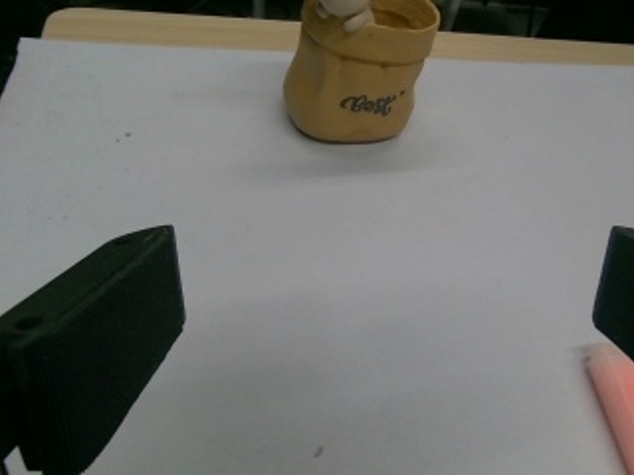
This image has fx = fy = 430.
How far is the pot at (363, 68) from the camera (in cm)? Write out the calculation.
Physical size ≈ 7.9 cm
Edge pixels: (288, 72), (419, 72)
Apparent size = 419 - 288 = 131 px
Depth = focal length × physical size / apparent size = 430 × 7.9 / 131 = 25.9 cm
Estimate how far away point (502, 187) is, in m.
0.28
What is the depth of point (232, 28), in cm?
38.6
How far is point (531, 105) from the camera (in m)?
0.36
